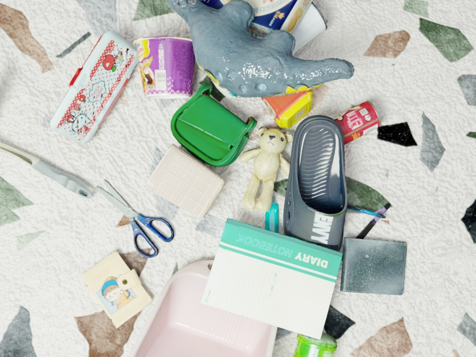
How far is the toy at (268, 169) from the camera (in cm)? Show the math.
Opposite edges: (270, 128), (260, 211)
Actual span: about 14.9 cm
Span in pixels = sqrt((270 - 260)^2 + (211 - 128)^2) = 84 px
Focal length: about 490 px
Depth = focal length * actual span / span in pixels = 490 * 14.9 / 84 = 86.9 cm
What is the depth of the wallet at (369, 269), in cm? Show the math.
Opposite edges: (341, 266), (405, 266)
Actual span: about 11.5 cm
Span in pixels = 405 - 341 = 64 px
Depth = focal length * actual span / span in pixels = 490 * 11.5 / 64 = 88.0 cm
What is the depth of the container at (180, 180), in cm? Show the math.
Opposite edges: (156, 166), (213, 201)
Actual span: about 11.8 cm
Span in pixels = sqrt((213 - 156)^2 + (201 - 166)^2) = 67 px
Depth = focal length * actual span / span in pixels = 490 * 11.8 / 67 = 86.3 cm
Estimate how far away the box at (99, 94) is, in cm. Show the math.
Opposite edges: (125, 39), (65, 137)
Actual span: about 20.2 cm
Span in pixels = sqrt((125 - 65)^2 + (137 - 39)^2) = 115 px
Depth = focal length * actual span / span in pixels = 490 * 20.2 / 115 = 86.1 cm
